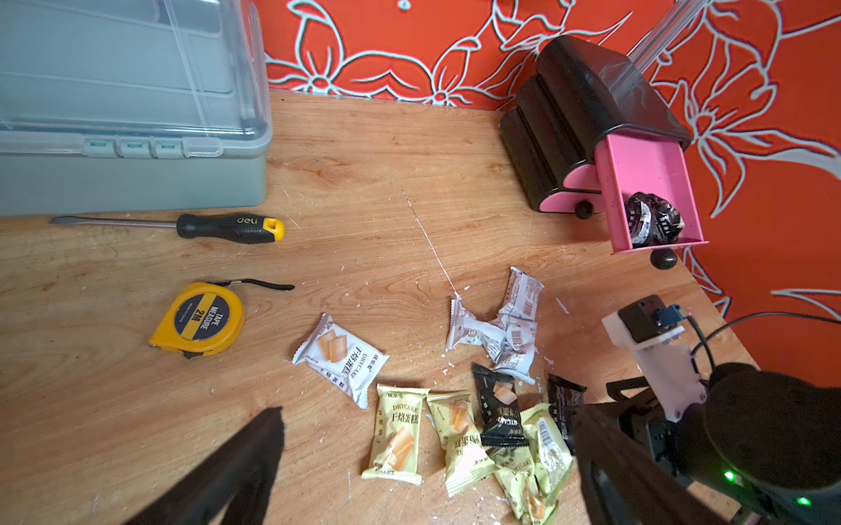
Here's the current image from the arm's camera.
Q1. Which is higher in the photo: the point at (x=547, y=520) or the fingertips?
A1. The fingertips.

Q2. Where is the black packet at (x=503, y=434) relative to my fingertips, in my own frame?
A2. Right: 82 millimetres; down: 207 millimetres; forward: 131 millimetres.

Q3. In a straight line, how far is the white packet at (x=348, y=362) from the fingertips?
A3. Approx. 215 millimetres.

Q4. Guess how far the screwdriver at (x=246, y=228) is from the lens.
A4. Approx. 313 millimetres.

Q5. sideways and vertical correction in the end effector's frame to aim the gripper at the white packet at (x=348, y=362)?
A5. Left: 74 millimetres; down: 132 millimetres.

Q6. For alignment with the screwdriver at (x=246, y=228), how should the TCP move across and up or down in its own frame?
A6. Left: 189 millimetres; down: 31 millimetres.

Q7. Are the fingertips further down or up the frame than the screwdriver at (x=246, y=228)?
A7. Down.

